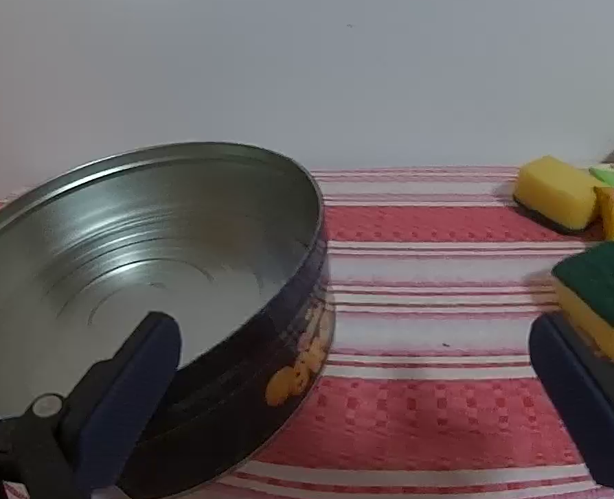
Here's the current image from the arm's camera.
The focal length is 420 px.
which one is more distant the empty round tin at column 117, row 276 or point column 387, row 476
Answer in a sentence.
I think the empty round tin at column 117, row 276.
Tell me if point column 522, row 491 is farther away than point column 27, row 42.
no
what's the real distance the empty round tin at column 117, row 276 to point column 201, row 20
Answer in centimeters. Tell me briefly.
~24.2 cm
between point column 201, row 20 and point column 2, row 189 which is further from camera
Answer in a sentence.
Point column 2, row 189 is farther.
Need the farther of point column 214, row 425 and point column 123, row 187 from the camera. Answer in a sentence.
Point column 123, row 187 is further away.
